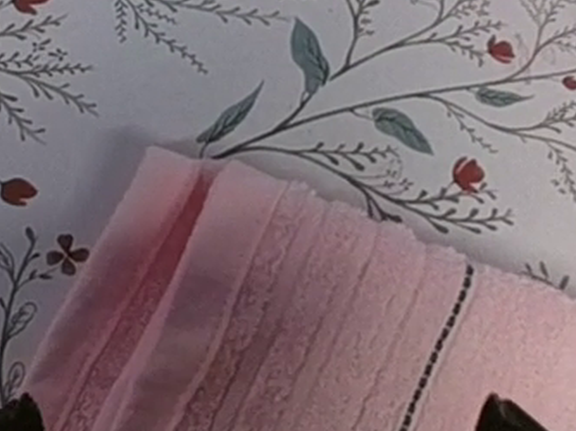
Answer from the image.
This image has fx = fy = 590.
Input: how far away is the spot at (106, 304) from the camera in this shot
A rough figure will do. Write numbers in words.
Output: sixteen centimetres
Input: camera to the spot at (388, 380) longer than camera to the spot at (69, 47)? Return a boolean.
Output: false
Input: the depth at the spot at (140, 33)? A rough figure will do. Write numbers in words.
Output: nineteen centimetres
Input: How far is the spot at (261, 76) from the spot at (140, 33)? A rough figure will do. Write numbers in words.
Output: four centimetres
